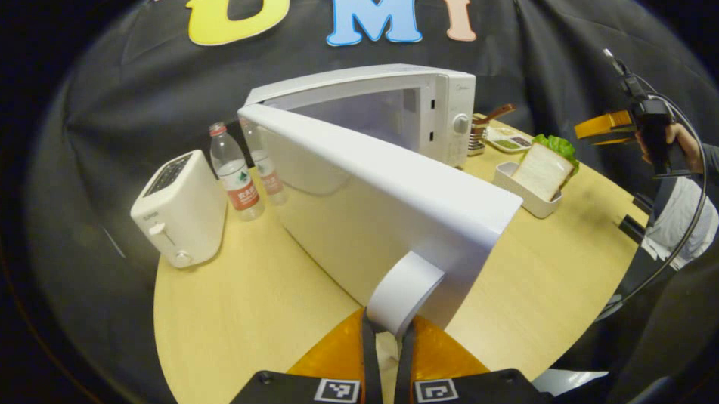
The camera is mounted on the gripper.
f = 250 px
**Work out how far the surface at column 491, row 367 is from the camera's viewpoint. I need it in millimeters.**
197 mm

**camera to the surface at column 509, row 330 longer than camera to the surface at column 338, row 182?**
yes

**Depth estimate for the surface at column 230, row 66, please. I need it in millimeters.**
499 mm

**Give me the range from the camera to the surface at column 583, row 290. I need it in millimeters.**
243 mm

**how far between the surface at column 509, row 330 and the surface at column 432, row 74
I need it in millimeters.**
514 mm

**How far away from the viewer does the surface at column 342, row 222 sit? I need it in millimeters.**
179 mm

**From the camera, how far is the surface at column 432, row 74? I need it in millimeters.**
396 mm

